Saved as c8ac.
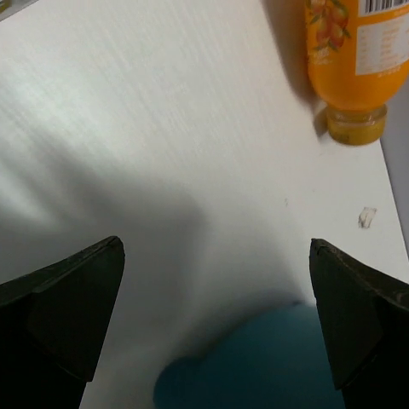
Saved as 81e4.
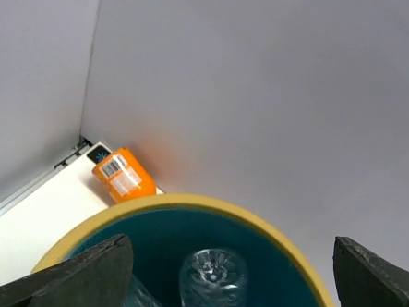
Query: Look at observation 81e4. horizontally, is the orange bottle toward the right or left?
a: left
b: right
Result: a
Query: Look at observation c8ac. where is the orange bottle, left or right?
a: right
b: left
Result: a
